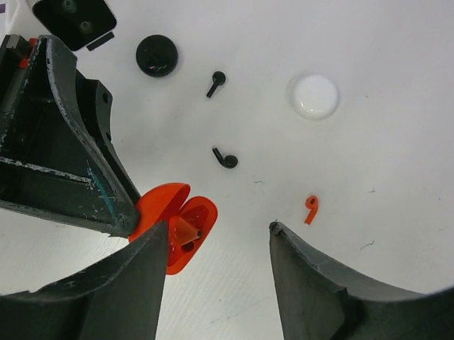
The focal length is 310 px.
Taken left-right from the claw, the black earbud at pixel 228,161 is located 9 mm to the right.
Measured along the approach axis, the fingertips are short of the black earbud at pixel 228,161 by 164 mm.
